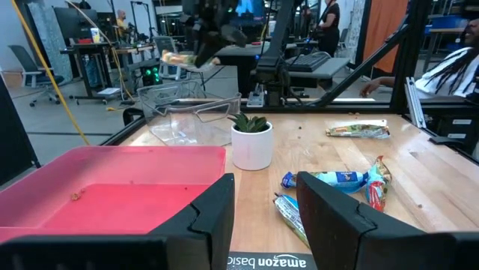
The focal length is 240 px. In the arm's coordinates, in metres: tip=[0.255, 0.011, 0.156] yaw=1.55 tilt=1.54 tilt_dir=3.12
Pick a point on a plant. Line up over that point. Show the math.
Plant: pixel (252, 140)
Spot straight below the gripper: below the picture
Offset right in the picture ≈ 0.005 m
Offset up in the picture ≈ 0.291 m
Picture right, in the arm's axes = (cos(yaw), sin(yaw)) = (cos(1.55), sin(1.55)) = (0.021, 1.000)
Picture up, in the arm's axes = (-sin(yaw), cos(yaw)) = (-1.000, 0.021)
Move = offset right × picture right + offset up × picture up = 0.005 × (0.021, 1.000) + 0.291 × (-1.000, 0.021) = (-0.291, 0.011) m
Target = tip + move = (0.255, 0.011) + (-0.291, 0.011) = (-0.036, 0.022) m
Length of the move = √((-0.291)² + 0.011²) = 0.291 m
Lined up to begin with (within 0.02 m)? 0.291 ≥ 0.02, so no
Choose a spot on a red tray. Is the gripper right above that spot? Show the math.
Red tray: pixel (113, 188)
Spot straight below the gripper: below the picture
Offset right in the picture ≈ -0.230 m
Offset up in the picture ≈ 0.247 m
Picture right, in the arm's axes = (cos(yaw), sin(yaw)) = (cos(1.55), sin(1.55)) = (0.021, 1.000)
Picture up, in the arm's axes = (-sin(yaw), cos(yaw)) = (-1.000, 0.021)
Move = offset right × picture right + offset up × picture up = -0.230 × (0.021, 1.000) + 0.247 × (-1.000, 0.021) = (-0.252, -0.225) m
Target = tip + move = (0.255, 0.011) + (-0.252, -0.225) = (0.003, -0.214) m
Length of the move = √((-0.252)² + (-0.225)²) = 0.338 m
Lined up (within 0.02 m)? 0.338 ≥ 0.02, so no
